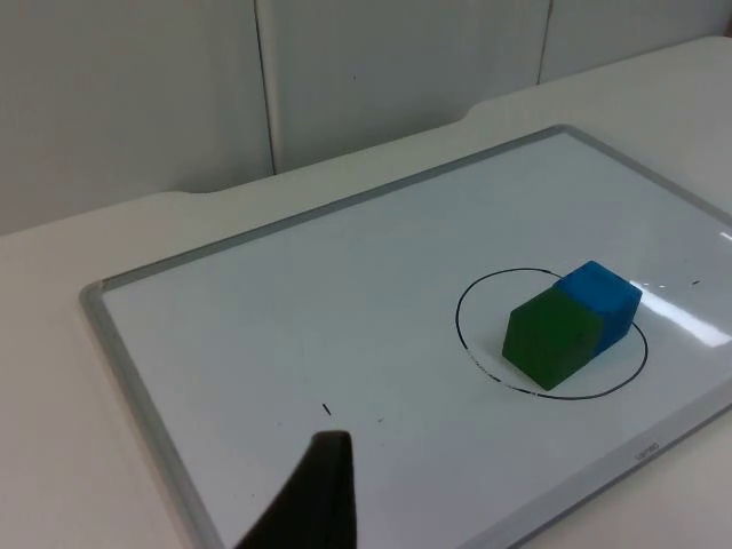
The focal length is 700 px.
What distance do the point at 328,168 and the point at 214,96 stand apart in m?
0.145

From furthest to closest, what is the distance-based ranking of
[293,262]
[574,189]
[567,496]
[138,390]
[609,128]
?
[609,128], [574,189], [293,262], [138,390], [567,496]

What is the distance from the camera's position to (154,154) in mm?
717

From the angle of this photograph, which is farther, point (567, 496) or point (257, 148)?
point (257, 148)

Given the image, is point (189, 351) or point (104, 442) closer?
point (104, 442)

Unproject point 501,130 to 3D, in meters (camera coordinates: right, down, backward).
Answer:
(0.158, -0.188, -0.849)

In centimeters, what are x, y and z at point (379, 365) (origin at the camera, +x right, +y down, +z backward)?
(0.7, 6.1, -54.3)

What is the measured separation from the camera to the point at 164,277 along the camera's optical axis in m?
0.630

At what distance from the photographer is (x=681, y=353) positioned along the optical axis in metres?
0.553

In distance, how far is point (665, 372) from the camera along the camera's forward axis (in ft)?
1.766

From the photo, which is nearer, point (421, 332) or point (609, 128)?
point (421, 332)

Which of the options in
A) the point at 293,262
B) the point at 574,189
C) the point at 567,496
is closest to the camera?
the point at 567,496

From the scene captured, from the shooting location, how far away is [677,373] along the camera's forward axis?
1.763ft

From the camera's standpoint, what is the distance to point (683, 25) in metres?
1.036

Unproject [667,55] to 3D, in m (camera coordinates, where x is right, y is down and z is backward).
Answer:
(0.429, -0.335, -1.025)

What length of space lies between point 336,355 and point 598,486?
212 millimetres

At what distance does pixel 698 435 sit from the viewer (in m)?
0.497

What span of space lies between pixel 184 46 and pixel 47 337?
0.295 m

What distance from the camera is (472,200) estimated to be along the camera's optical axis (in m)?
0.722

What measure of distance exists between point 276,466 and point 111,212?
369 millimetres

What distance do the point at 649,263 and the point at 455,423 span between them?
26.6 cm

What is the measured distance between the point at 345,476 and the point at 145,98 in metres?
0.645

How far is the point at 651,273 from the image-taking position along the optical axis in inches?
24.75
